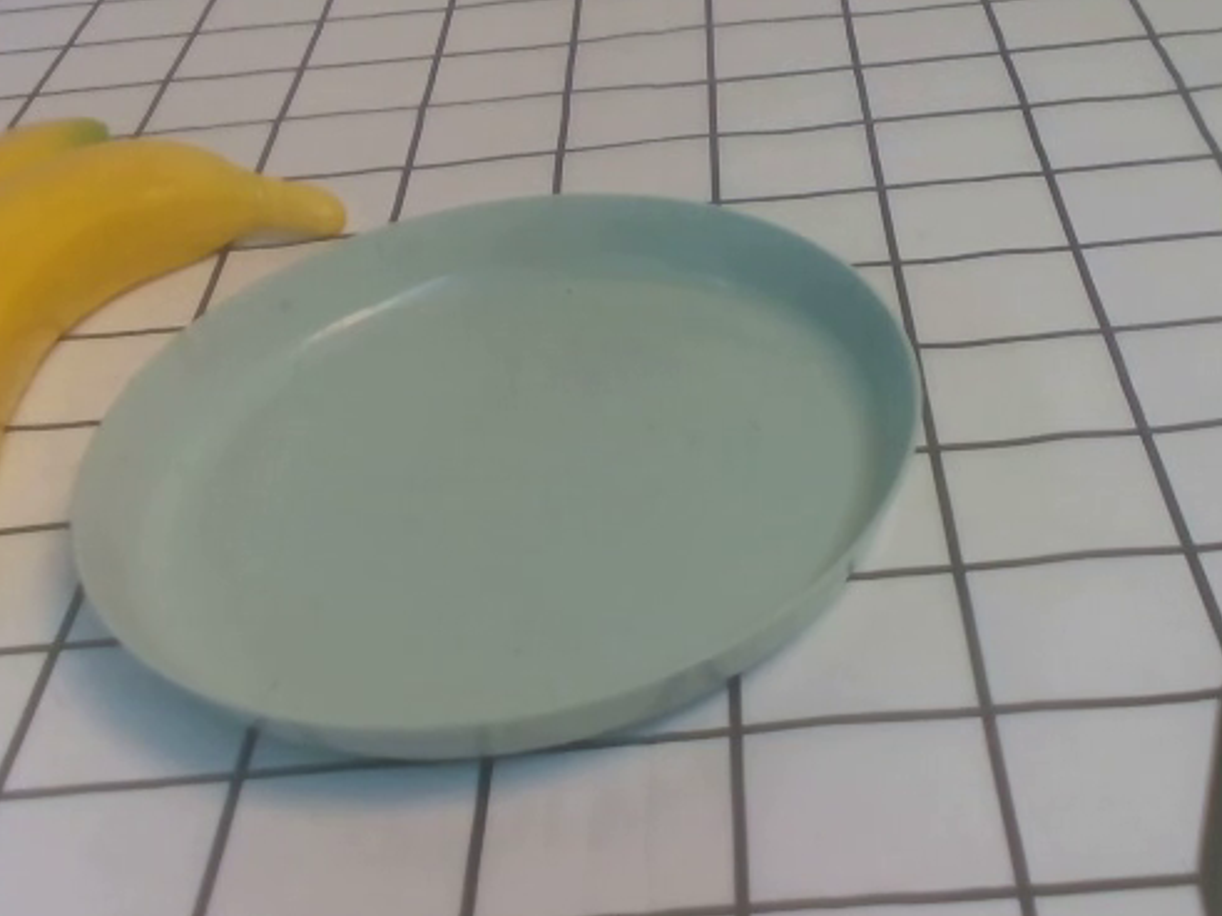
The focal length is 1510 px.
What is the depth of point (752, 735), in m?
0.29
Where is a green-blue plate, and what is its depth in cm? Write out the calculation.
Location: (501, 464)
Edges: (72, 539), (917, 418)
Size in the image = sqrt((917 - 72)^2 + (539 - 418)^2) = 854 px
Actual size ≈ 18.6 cm
Depth = focal length * actual size / size in the image = 1510 * 18.6 / 854 = 32.9 cm
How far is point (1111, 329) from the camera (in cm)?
38.2
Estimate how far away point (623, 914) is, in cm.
26.8
